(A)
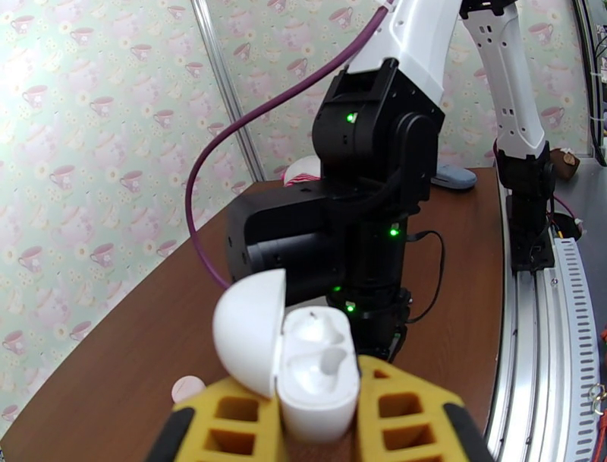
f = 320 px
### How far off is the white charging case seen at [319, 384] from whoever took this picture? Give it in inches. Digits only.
2.6

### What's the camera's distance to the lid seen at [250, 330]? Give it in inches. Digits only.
2.8

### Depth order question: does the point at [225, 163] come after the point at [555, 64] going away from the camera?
yes

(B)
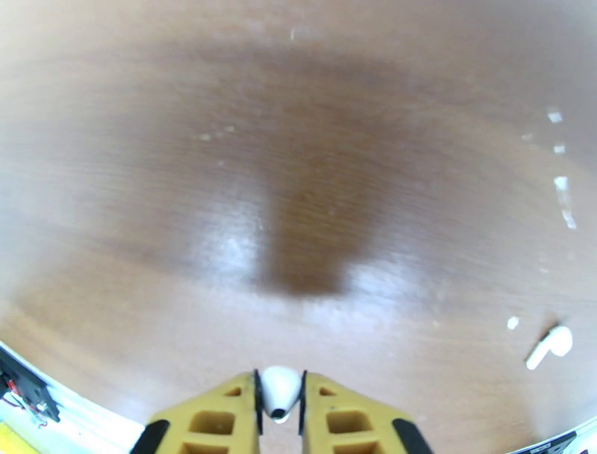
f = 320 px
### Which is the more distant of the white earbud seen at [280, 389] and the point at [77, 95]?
point at [77, 95]

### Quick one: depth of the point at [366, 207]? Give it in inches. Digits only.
4.1

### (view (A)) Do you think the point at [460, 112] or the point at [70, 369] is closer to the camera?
point at [70, 369]

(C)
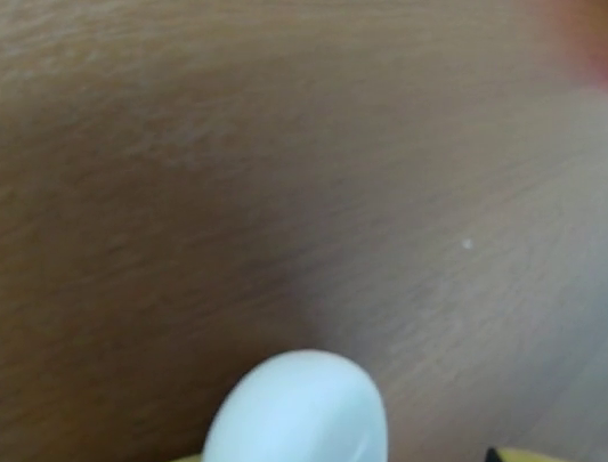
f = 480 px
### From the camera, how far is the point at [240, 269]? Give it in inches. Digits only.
3.8

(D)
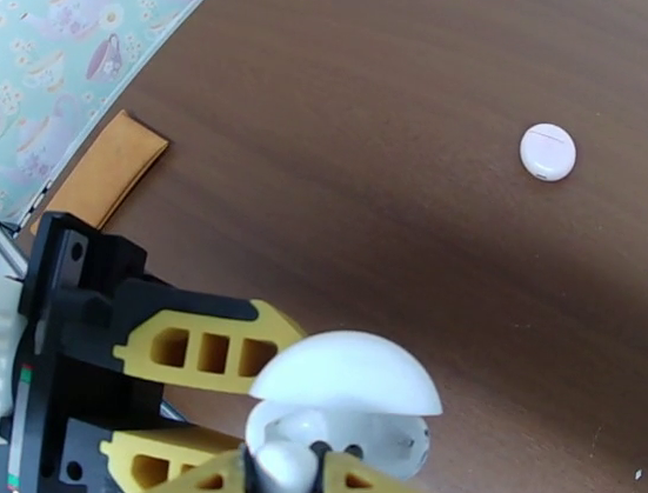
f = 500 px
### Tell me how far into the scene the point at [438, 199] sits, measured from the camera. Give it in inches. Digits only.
15.5

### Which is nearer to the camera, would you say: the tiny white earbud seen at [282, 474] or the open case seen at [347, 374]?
tiny white earbud

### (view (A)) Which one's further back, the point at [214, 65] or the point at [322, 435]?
point at [214, 65]

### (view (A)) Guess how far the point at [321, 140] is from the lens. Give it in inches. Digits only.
8.3

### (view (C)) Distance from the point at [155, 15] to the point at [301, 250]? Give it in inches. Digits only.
2.3

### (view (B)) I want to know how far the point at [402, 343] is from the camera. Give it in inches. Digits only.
4.9

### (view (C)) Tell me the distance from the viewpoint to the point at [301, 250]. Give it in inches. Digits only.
4.1

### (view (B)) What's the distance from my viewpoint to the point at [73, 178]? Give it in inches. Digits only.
4.4

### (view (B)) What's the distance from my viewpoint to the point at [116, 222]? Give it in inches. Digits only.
4.6

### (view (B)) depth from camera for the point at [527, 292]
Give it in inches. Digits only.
4.3

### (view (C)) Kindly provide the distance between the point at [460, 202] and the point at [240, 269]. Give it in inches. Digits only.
2.7

